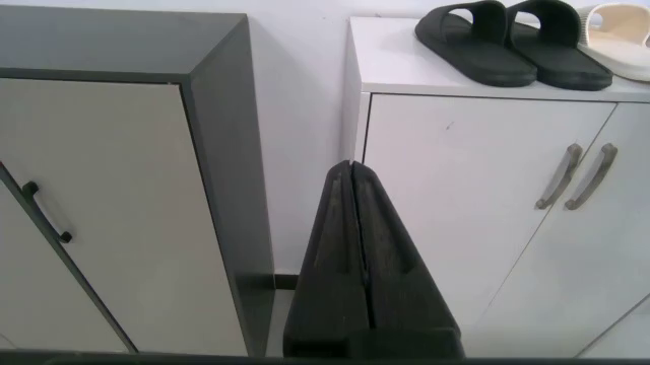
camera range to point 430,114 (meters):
0.347
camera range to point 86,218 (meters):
0.456
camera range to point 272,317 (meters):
0.963
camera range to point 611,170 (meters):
0.390
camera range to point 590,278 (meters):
0.547
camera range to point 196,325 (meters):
0.650
